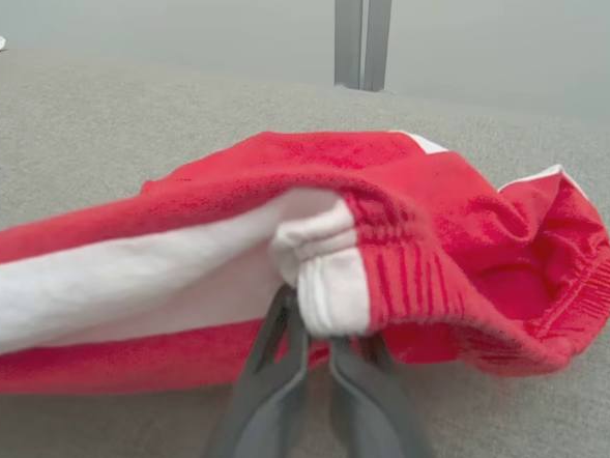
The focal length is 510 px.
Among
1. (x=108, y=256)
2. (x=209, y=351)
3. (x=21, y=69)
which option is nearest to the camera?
(x=108, y=256)

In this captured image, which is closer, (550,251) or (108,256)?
(108,256)

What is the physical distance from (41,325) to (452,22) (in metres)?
0.676

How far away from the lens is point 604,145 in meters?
0.358

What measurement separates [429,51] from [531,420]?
2.000ft

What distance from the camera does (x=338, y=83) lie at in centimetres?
77.5

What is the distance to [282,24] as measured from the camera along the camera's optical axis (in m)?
0.755

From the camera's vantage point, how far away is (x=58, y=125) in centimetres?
37.8

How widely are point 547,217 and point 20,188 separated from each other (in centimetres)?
29.2

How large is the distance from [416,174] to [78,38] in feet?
2.844

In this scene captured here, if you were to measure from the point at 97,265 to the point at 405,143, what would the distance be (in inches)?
7.29

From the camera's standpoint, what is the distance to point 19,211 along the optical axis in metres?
0.293

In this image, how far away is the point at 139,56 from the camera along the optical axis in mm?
867

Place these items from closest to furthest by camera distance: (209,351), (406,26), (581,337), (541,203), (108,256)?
(108,256) < (209,351) < (581,337) < (541,203) < (406,26)

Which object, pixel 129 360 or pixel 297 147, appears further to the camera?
pixel 297 147

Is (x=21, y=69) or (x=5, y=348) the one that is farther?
(x=21, y=69)

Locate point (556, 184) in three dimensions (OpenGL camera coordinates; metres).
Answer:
(0.099, 0.017, -0.204)

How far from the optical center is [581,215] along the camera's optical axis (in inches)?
7.75

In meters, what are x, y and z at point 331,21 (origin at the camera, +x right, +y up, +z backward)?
(0.038, 0.289, -0.730)

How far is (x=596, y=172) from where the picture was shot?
0.325 meters

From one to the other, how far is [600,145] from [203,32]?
627 millimetres

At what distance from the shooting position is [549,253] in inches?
7.89

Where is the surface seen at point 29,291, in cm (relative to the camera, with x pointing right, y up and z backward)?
(-6.2, -1.4, -11.3)
